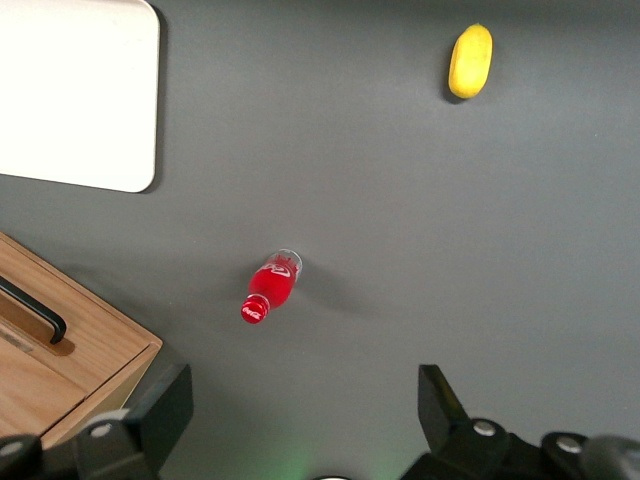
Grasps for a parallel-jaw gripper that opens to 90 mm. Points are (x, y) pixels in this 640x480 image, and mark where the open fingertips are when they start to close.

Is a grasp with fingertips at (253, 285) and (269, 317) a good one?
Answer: Yes

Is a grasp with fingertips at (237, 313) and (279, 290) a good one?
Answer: Yes

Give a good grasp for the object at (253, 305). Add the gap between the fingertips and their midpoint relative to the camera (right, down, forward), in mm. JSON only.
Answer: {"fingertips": [[240, 291], [277, 313]], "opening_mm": 50, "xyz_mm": [-76, 72, 449]}

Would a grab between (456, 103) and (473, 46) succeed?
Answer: No

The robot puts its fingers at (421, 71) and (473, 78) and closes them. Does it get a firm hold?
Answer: No

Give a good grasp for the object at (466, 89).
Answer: [[443, 59], [491, 65]]

